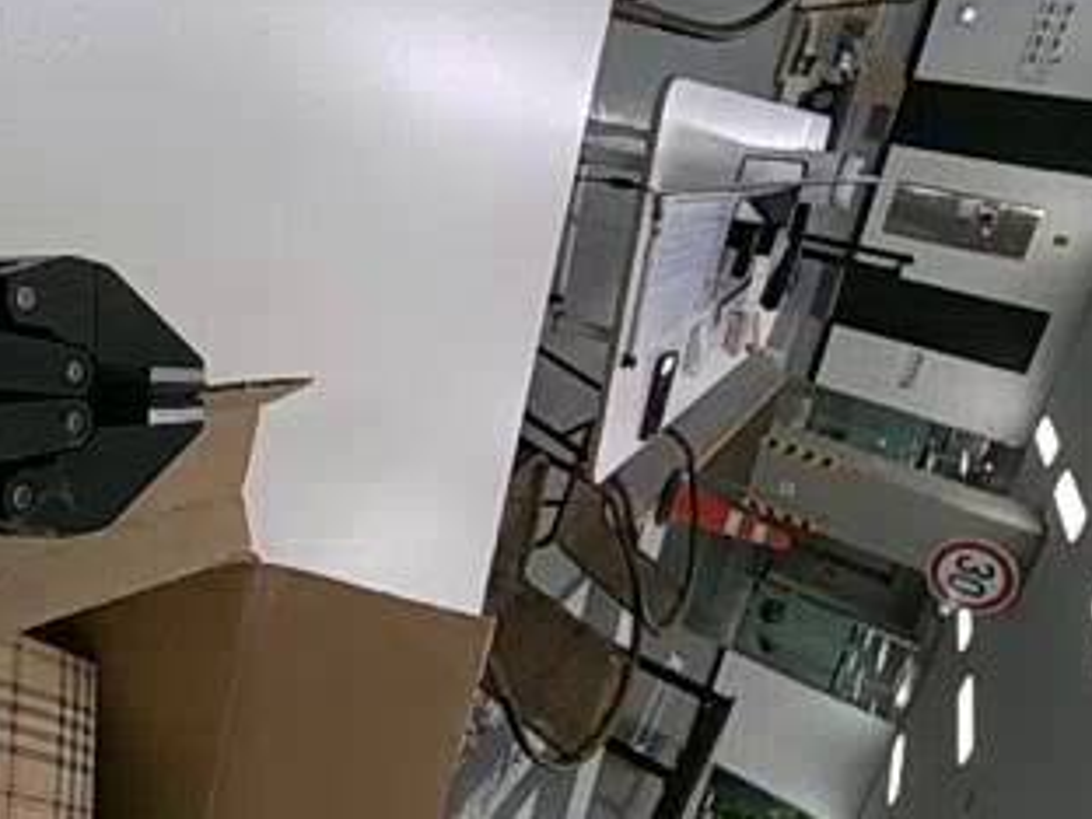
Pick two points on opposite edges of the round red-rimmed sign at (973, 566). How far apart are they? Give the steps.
Real size ~ 42.0 cm
Edge pixels: (973, 540), (973, 610)
Apparent size = 610 - 540 = 70 px
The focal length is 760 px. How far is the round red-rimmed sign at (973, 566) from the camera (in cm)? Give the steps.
Depth = focal length * real size / apparent size = 760 * 42.0 / 70 = 456.0 cm
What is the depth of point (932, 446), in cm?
942.3
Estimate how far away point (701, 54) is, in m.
3.277
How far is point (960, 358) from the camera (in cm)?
909.7
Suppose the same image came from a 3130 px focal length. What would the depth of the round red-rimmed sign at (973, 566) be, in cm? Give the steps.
Depth = focal length * real size / apparent size = 3130 * 42.0 / 70 = 1878.0 cm
